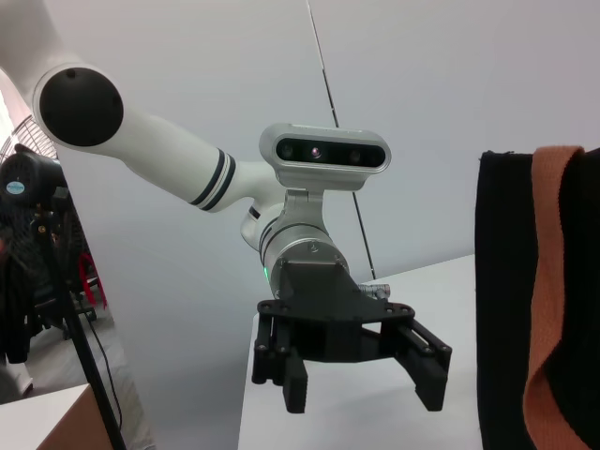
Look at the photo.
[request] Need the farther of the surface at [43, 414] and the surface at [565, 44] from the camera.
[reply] the surface at [43, 414]
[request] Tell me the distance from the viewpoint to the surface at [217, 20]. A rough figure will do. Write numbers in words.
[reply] seven hundred ninety-six millimetres
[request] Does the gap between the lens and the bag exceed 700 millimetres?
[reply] nope
